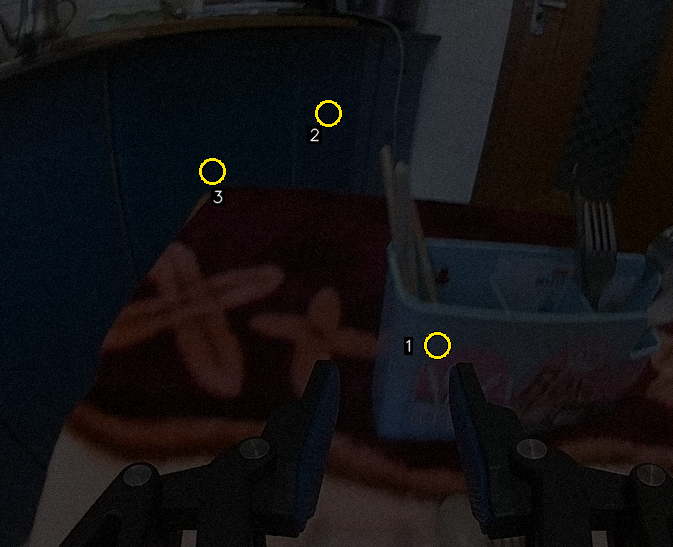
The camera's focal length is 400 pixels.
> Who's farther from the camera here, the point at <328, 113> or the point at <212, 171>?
point at <328, 113>
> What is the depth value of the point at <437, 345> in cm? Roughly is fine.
18
